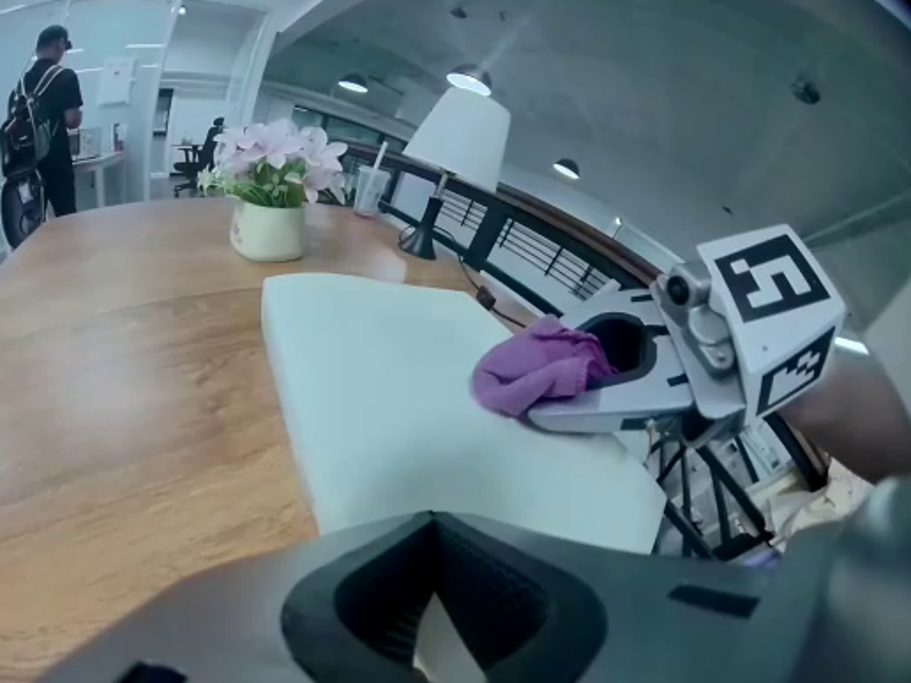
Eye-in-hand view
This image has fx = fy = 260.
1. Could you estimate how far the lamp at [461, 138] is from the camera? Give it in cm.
I'd say 40.8 cm.
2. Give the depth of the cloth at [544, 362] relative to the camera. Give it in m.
0.156 m, roughly.
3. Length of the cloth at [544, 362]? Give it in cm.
8.6 cm.
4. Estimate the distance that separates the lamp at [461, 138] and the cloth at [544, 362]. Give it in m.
Close to 0.520 m.
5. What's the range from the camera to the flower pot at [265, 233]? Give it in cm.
30.5 cm, roughly.
